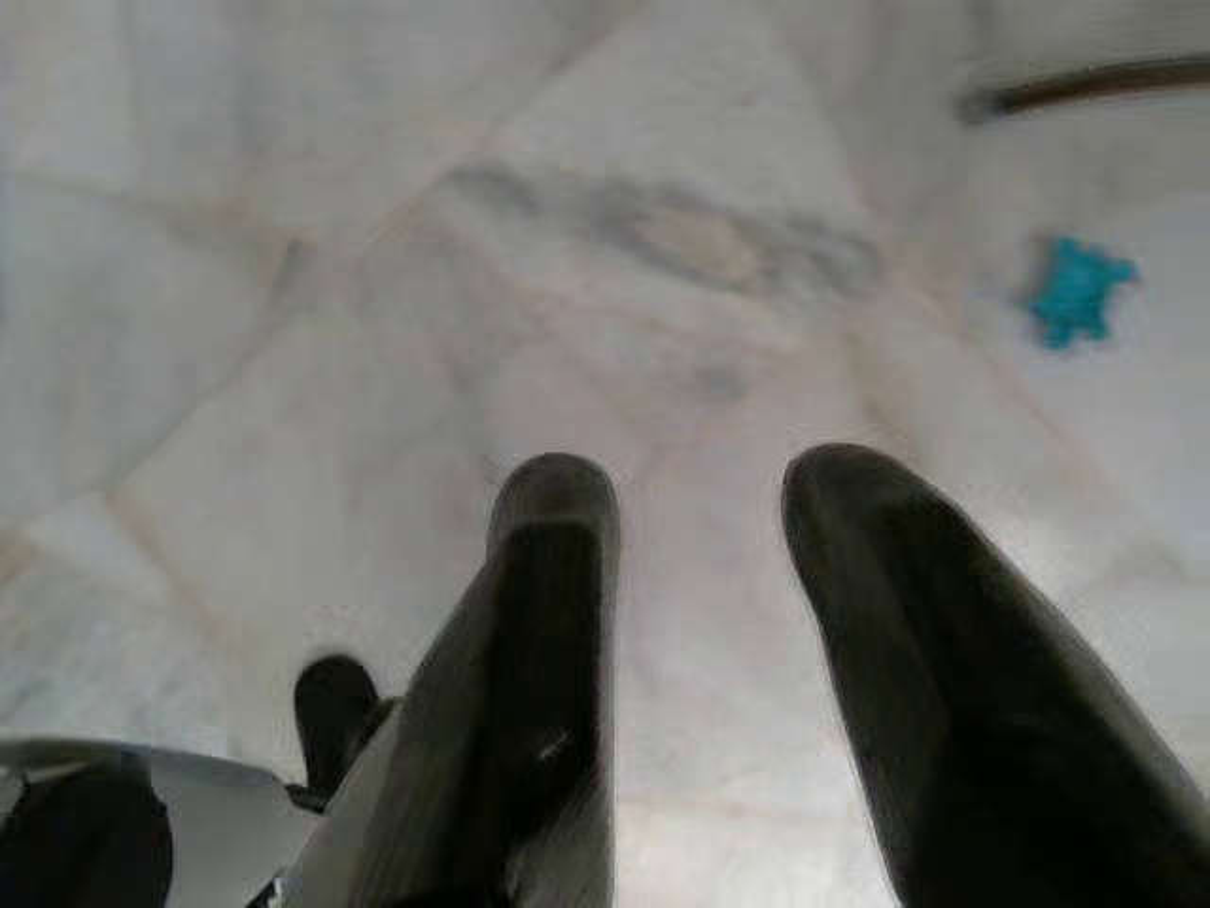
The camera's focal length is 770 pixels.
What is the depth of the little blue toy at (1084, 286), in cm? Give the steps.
Actual size ≈ 8.5 cm
Endpoints: (1062, 348), (1098, 249)
Size in the image = sqrt((1098 - 1062)^2 + (348 - 249)^2) = 105 px
Distance = focal length * actual size / size in the image = 770 * 8.5 / 105 = 62.3 cm
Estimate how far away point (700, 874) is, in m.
0.61
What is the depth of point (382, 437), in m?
0.64
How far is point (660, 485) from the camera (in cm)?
62.6
